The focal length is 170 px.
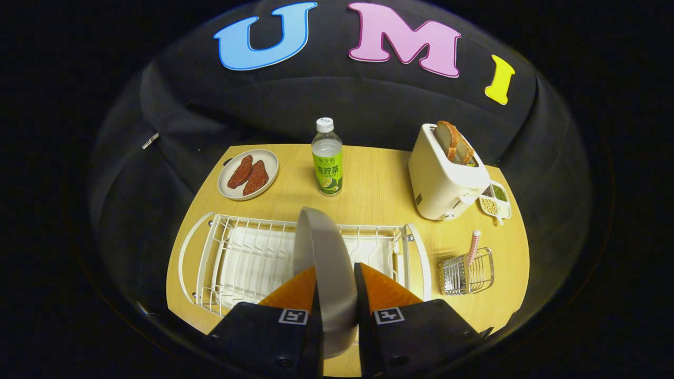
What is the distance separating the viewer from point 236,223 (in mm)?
346

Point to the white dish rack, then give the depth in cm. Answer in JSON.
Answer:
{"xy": [247, 258], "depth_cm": 31.7}

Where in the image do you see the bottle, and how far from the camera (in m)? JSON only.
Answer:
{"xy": [327, 158], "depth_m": 0.313}

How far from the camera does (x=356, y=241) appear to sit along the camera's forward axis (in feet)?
1.141

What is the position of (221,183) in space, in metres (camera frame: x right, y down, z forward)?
(-0.360, -0.044, 0.427)

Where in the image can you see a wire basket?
(469, 273)

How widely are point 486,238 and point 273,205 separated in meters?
0.579

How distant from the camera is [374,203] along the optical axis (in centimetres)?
41.3

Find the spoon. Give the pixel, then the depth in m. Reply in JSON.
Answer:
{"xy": [473, 247], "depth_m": 0.209}

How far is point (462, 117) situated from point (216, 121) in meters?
0.949

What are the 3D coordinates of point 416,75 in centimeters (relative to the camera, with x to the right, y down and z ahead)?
(22.3, -41.3, 34.8)

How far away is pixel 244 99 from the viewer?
0.420 meters

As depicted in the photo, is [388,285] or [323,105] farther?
[323,105]

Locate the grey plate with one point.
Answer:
(324, 263)

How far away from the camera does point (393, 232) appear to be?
0.352 m

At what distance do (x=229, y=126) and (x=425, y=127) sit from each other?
0.677 meters

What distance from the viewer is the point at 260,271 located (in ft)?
0.988

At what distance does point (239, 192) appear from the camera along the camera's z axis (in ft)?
1.376

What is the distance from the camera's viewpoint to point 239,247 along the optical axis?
33.1cm

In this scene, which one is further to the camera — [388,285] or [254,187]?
[254,187]

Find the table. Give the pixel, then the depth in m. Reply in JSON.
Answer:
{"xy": [378, 195], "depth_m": 0.430}

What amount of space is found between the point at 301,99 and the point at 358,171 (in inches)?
12.53

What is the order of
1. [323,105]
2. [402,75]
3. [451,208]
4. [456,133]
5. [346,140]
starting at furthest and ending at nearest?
1. [346,140]
2. [323,105]
3. [402,75]
4. [451,208]
5. [456,133]
